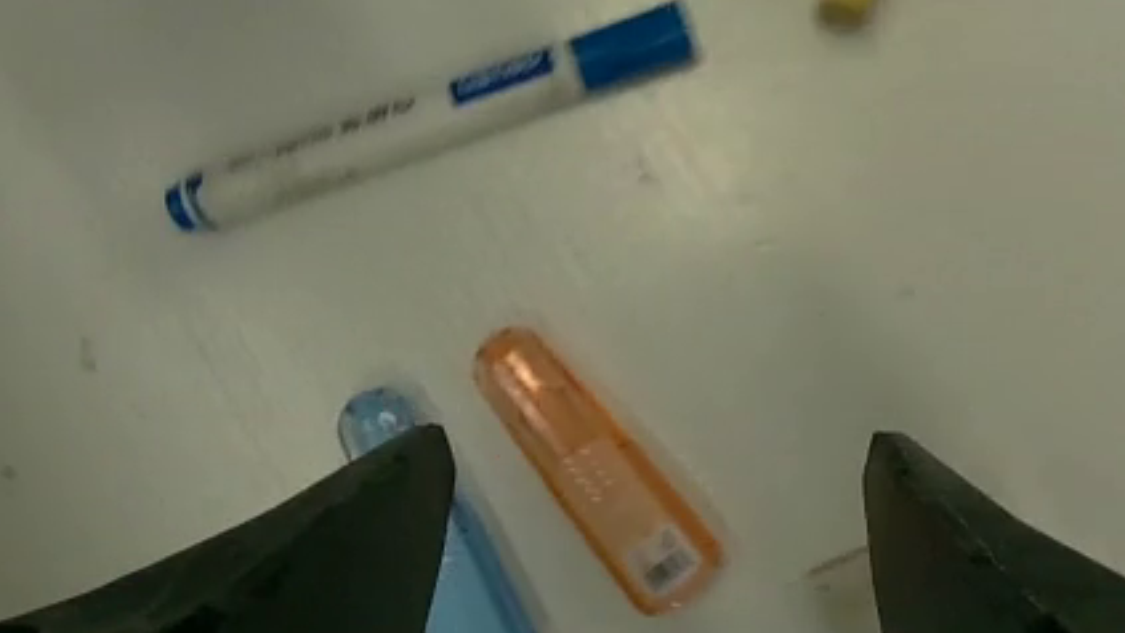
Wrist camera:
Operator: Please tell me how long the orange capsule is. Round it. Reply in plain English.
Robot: Best guess, 0.09 m.
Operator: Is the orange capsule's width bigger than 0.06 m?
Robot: no
